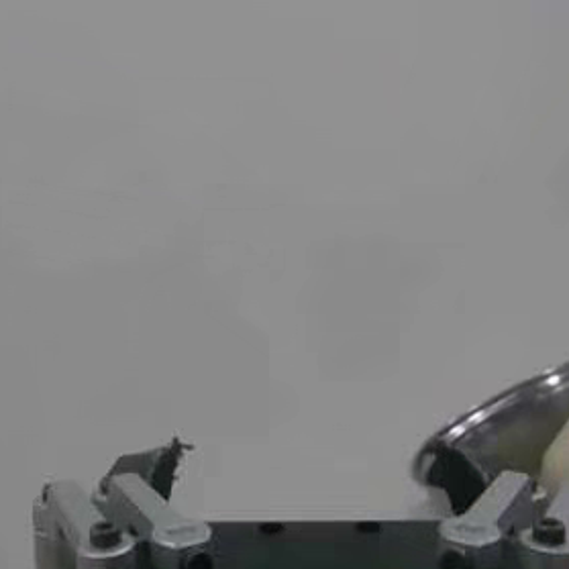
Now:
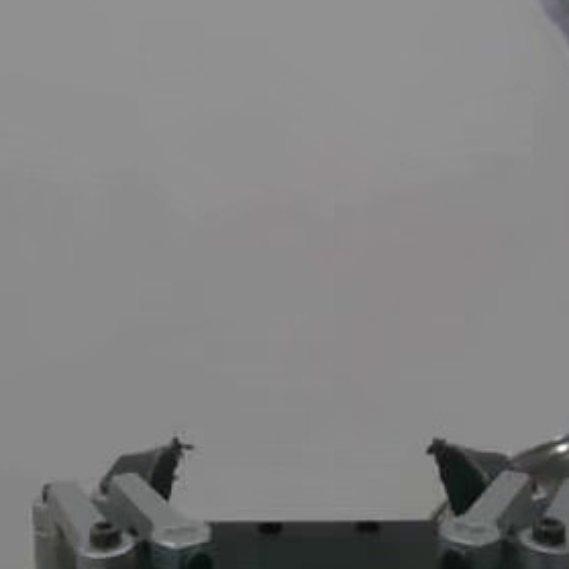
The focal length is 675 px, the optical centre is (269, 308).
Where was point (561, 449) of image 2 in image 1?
[551, 382]
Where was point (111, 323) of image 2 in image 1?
[97, 270]
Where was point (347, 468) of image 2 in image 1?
[339, 410]
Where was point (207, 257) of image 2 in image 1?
[193, 202]
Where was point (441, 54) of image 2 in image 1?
out of view
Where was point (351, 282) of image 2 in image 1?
[340, 224]
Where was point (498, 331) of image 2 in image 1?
[488, 271]
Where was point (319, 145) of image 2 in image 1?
[304, 85]
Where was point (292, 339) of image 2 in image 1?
[281, 283]
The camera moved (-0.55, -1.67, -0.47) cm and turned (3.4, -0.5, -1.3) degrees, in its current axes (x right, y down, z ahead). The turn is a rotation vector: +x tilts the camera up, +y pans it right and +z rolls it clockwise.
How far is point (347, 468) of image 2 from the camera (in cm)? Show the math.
Match in image 1: (339, 410)
Lens distortion: small
Corrected for the turn = (339, 410) rotated by (-3.4, 0.5, 1.3) degrees = (343, 453)
Shift in y = 453 - 468 = -15 px
Pixels from centre = 453 - 308 = 145 px
Depth = (focal length * move down - pixels from centre * move ahead) / shift = (675 * (-1.67) - 145 * (-0.47)) / (-15) = (-1127.25 - (-68.15)) / (-15) = -1059.1 / (-15) = 70.6 cm
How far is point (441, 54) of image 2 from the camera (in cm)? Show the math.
Match in image 1: out of view, so can't triangulate
Estimated depth ~ 76.5 cm
